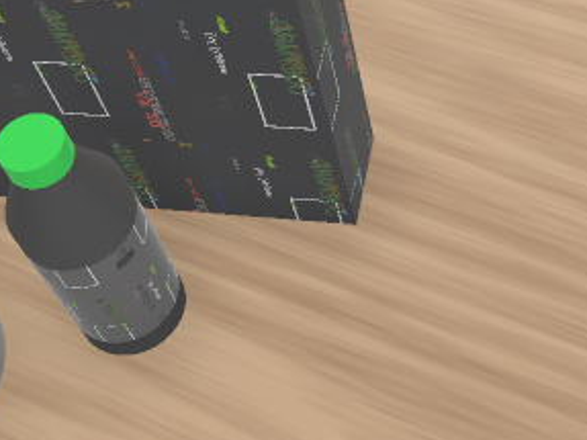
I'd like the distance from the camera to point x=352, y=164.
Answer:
It's 620 mm away.
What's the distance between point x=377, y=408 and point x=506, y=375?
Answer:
I get 64 mm.
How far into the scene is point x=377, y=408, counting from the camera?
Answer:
Roughly 585 mm.
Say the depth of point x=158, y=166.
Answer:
630 mm from the camera.
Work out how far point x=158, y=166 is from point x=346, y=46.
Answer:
It comes to 119 mm.
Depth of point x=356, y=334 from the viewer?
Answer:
Its depth is about 608 mm.
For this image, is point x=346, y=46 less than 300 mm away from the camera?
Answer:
Nope.
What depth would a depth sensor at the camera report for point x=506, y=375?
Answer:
Its depth is about 581 mm.
